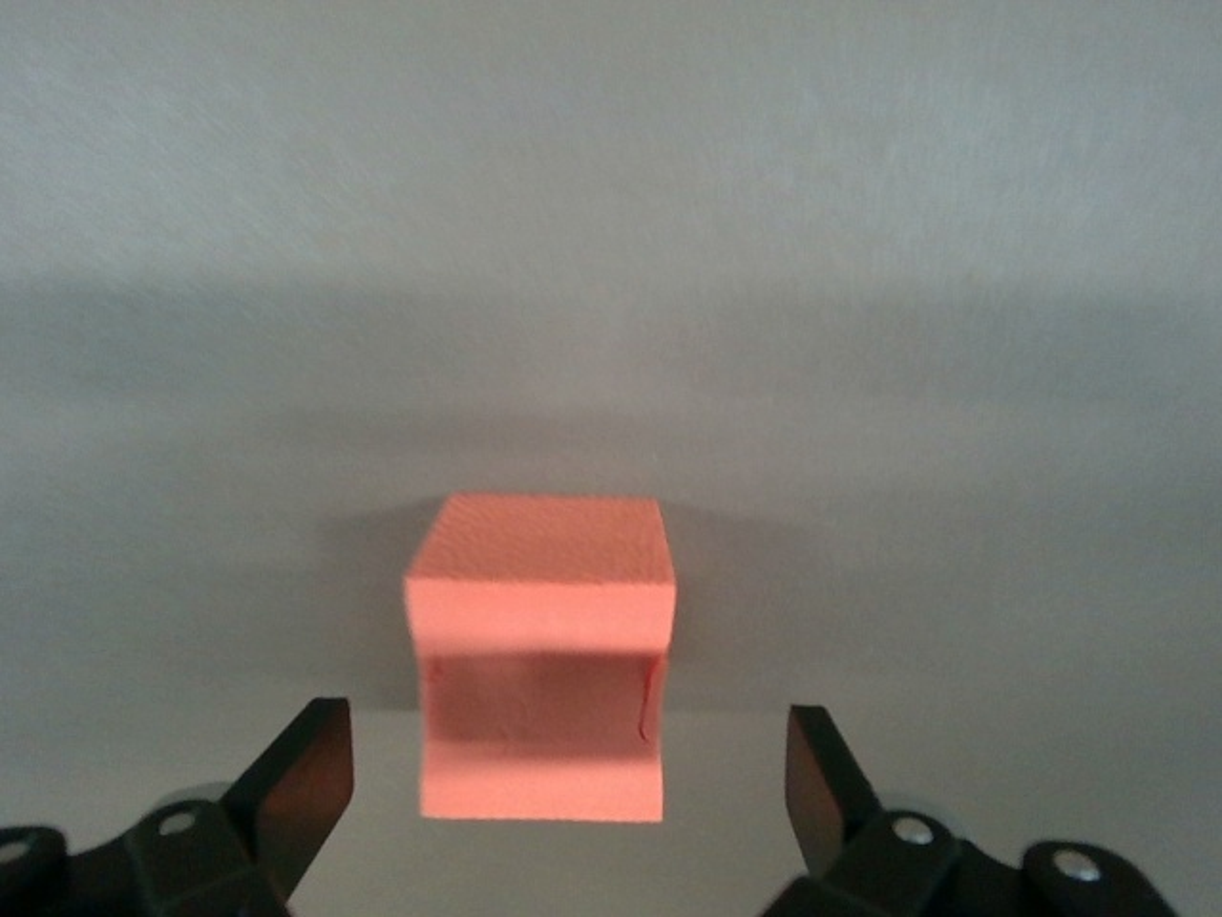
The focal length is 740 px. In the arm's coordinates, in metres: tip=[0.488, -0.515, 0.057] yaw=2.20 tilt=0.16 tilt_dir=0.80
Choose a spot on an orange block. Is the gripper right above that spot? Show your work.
Orange block: pixel (545, 660)
Spot straight below the gripper: (570, 746)
Error right in the picture: about -0.005 m
Error up in the picture: about 0.022 m
Picture right, in the arm's axes = (cos(yaw), sin(yaw)) = (cos(2.20), sin(2.20)) = (-0.589, 0.808)
Picture up, in the arm's axes = (-sin(yaw), cos(yaw)) = (-0.808, -0.589)
Move = error right * picture right + error up * picture up = -0.005 * (-0.589, 0.808) + 0.022 * (-0.808, -0.589) = (-0.015, -0.017) m
Target = tip + move = (0.488, -0.515) + (-0.015, -0.017) = (0.473, -0.532) m
Length of the move = sqrt((-0.015)^2 + (-0.017)^2) = 0.023 m
Lined up (within 0.02 m)? 0.023 >= 0.02, so no
